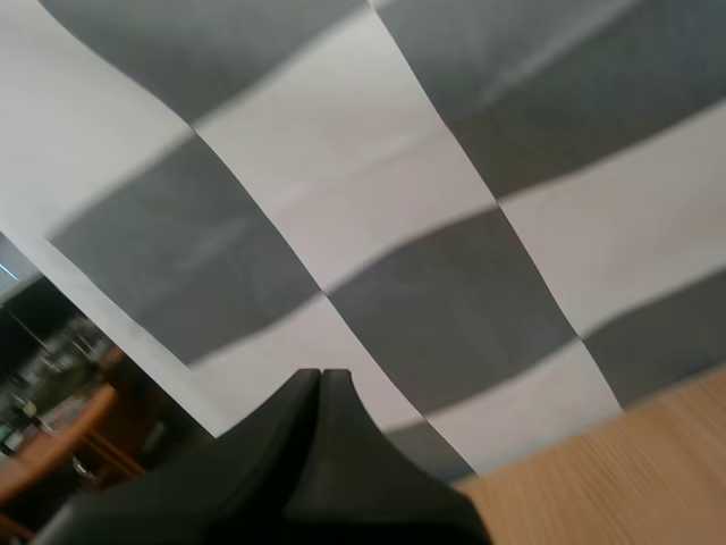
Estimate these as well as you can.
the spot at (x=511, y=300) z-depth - 36.5cm
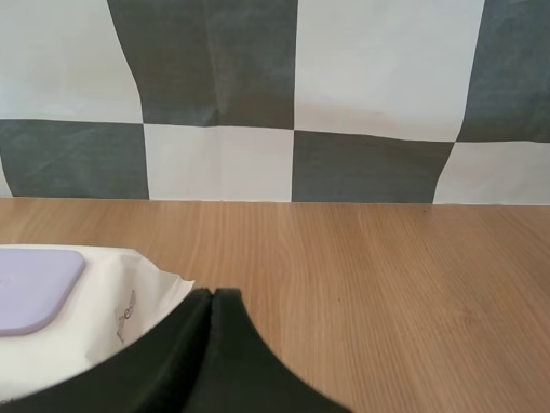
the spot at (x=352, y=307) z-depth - 32.7cm
